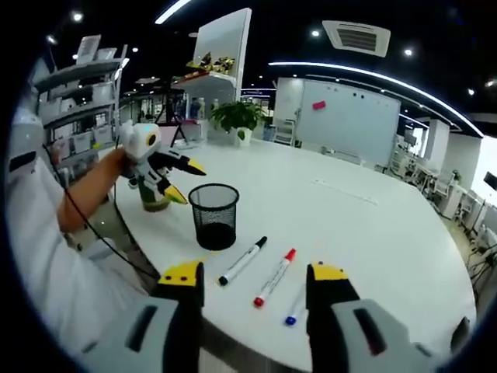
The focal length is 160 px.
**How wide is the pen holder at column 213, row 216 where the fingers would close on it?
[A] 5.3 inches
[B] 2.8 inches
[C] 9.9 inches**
[B] 2.8 inches

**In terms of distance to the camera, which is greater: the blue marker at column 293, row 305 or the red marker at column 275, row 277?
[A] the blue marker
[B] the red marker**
[B] the red marker

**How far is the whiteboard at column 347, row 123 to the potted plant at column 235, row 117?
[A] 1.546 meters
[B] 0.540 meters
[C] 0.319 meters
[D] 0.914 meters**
[D] 0.914 meters

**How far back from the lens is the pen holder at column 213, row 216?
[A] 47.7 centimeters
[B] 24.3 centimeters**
[B] 24.3 centimeters

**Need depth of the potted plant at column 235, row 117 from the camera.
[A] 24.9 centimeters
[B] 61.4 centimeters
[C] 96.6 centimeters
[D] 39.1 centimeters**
[C] 96.6 centimeters

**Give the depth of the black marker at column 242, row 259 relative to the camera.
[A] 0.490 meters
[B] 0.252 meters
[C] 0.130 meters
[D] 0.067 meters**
[B] 0.252 meters

